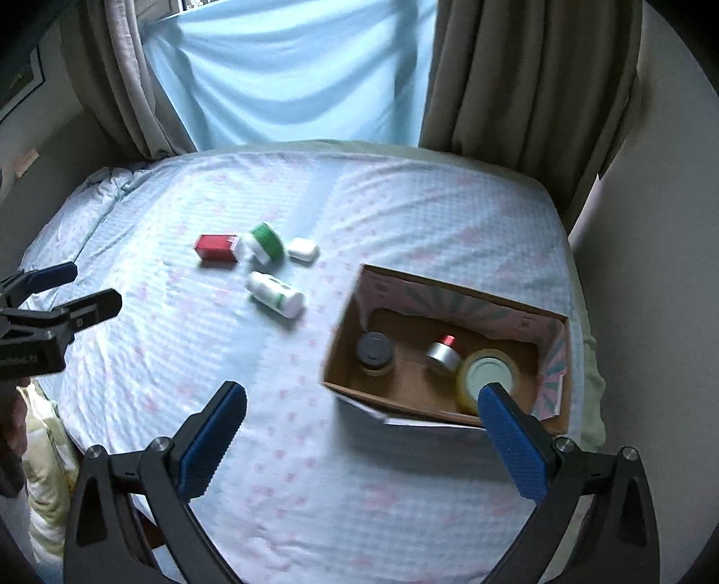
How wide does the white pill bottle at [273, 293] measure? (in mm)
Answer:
43 mm
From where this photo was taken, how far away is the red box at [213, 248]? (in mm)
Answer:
455 mm
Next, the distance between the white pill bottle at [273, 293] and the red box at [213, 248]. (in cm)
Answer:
17.3 cm
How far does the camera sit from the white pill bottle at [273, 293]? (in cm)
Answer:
40.0 cm
